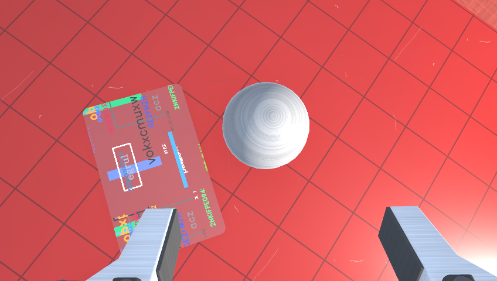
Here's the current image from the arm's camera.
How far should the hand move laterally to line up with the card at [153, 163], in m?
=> For the card at [153, 163]: 0.061 m to the left.
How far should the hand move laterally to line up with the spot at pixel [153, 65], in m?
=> For the spot at pixel [153, 65]: 0.064 m to the left.
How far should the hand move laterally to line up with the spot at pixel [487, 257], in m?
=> For the spot at pixel [487, 257]: 0.127 m to the right.
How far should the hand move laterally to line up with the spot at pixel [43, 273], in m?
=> For the spot at pixel [43, 273]: 0.112 m to the left.
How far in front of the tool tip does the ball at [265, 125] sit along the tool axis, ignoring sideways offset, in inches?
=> About 1.7 in along the axis.
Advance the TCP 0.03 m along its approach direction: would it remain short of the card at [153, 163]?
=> yes
